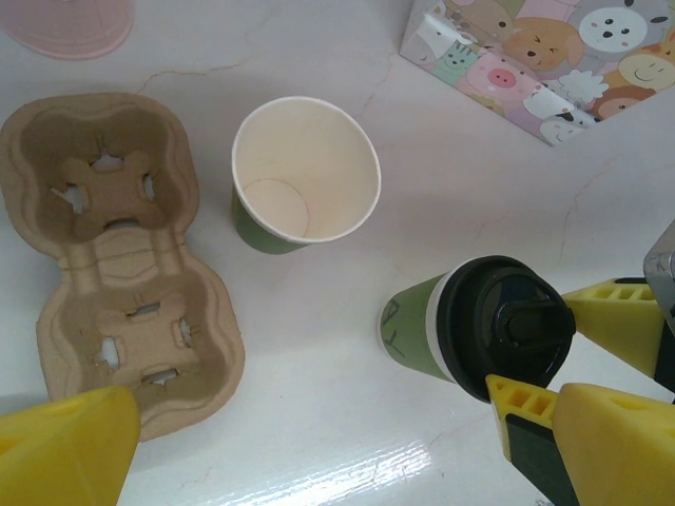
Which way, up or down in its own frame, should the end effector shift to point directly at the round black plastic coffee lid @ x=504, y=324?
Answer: down
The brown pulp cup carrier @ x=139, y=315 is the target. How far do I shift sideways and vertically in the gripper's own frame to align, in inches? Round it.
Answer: left by 5 and down by 3
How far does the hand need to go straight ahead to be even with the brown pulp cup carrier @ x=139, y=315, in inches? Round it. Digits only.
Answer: 6
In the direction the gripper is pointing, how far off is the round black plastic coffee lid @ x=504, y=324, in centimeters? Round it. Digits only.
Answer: 13
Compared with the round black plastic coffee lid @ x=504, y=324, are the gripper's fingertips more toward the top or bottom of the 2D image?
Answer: bottom
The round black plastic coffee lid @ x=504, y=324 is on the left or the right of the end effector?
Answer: right
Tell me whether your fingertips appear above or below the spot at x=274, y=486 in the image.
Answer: above
